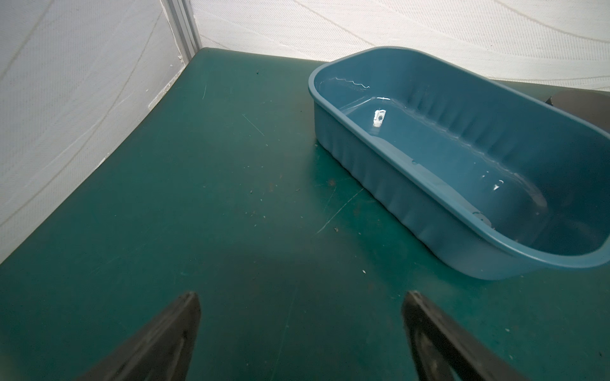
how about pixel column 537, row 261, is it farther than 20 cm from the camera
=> No.
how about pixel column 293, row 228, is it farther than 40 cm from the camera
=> No.
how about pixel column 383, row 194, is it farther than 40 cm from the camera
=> No.
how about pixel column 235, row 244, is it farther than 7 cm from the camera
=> Yes.
